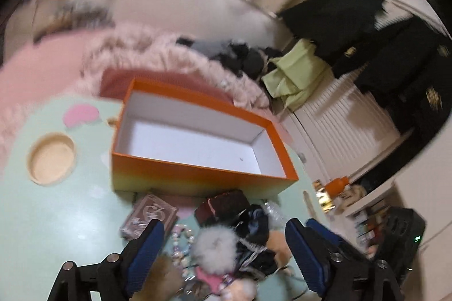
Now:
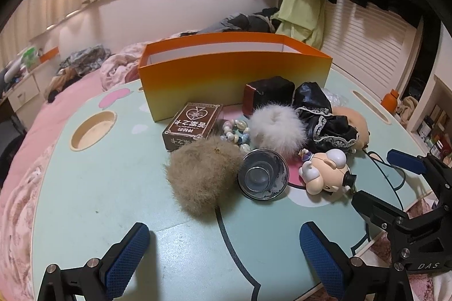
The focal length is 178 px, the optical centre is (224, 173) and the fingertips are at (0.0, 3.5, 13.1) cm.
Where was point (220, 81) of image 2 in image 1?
[185, 183]
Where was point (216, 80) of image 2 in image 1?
[182, 181]
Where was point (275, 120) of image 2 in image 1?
[217, 245]
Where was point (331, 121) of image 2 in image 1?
[261, 257]
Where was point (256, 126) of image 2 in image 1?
[199, 248]
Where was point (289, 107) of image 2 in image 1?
[233, 232]
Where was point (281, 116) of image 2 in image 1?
[222, 243]
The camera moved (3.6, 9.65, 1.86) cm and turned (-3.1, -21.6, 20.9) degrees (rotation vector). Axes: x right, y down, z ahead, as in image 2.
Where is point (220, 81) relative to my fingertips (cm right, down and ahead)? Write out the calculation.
Same point in image 1: (185, 183)
Lens distortion: too large to triangulate
Estimated depth: about 16.5 cm
Right of the camera: about -0.4 cm
Down from the camera: about -9.4 cm
From the fingertips = (right, down, depth) - fingertips = (-0.4, -9.4, 16.5) - (0.0, 3.5, 13.1) = (-0.4, -12.9, 3.4) cm
Between the fingers? no
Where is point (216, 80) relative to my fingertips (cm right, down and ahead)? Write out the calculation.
Same point in image 1: (182, 181)
Lens distortion: too large to triangulate
Estimated depth: about 16.3 cm
Right of the camera: about -0.8 cm
Down from the camera: about -9.5 cm
From the fingertips = (right, down, depth) - fingertips = (-0.8, -9.5, 16.3) - (0.0, 3.5, 13.1) = (-0.8, -13.0, 3.2) cm
Between the fingers? no
